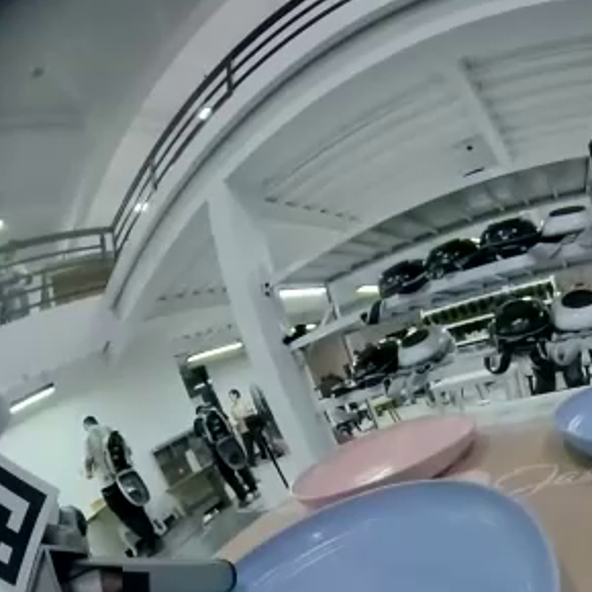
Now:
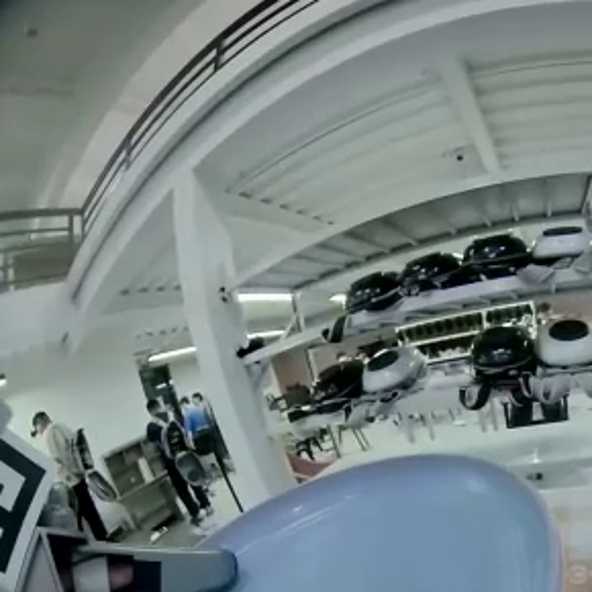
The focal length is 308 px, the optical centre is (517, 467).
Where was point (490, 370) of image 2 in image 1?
[510, 339]
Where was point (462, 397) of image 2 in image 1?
[487, 363]
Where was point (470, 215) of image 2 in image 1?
[484, 202]
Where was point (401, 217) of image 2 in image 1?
[421, 210]
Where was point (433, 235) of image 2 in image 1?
[452, 223]
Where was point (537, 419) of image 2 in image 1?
[560, 387]
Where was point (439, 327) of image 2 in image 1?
[464, 311]
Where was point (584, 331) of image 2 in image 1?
out of view
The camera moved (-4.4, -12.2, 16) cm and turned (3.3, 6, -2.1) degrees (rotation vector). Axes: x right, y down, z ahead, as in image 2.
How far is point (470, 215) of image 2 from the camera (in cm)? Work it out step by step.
Match in image 1: (484, 202)
Lens distortion: too large to triangulate
Depth by eye ≈ 125.6 cm
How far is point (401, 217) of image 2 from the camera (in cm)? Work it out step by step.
Match in image 1: (421, 210)
Lens distortion: too large to triangulate
Depth by eye ≈ 109.2 cm
